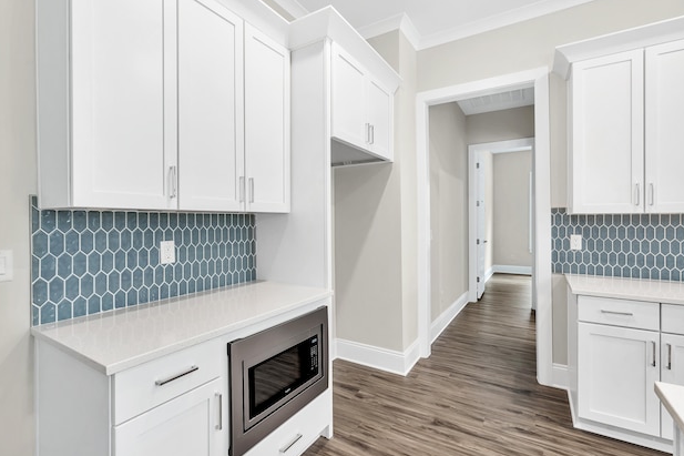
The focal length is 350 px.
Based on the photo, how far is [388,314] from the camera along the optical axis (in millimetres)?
3050

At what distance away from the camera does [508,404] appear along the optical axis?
98.1 inches

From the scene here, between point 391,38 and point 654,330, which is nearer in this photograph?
point 654,330

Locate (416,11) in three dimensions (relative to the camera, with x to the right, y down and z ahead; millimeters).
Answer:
(597, -1739, 2834)

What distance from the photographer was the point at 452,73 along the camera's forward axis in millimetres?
3119

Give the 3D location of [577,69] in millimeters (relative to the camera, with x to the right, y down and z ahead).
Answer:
(1575, -1064, 2364)

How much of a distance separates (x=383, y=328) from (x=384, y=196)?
3.76 ft

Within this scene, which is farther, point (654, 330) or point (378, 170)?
point (378, 170)

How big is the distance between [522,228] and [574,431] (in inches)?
251

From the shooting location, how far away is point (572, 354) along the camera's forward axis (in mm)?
2402

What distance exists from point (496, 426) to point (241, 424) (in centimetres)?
164

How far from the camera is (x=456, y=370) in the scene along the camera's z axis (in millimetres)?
3056

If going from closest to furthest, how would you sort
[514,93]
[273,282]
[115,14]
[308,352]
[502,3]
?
[115,14], [308,352], [273,282], [502,3], [514,93]

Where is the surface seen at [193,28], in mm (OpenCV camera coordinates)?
(-678, -910, 1609)

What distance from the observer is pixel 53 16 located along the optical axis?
51.5 inches

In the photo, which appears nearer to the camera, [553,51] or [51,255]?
[51,255]

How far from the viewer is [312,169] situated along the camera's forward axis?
2.14 m

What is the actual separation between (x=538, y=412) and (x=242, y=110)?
2.68 meters

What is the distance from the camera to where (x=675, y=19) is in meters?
2.03

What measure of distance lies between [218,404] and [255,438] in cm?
30

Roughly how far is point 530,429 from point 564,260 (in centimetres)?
125

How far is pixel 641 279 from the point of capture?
246 cm

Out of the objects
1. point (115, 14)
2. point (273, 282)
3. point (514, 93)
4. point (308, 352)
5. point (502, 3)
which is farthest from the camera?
point (514, 93)
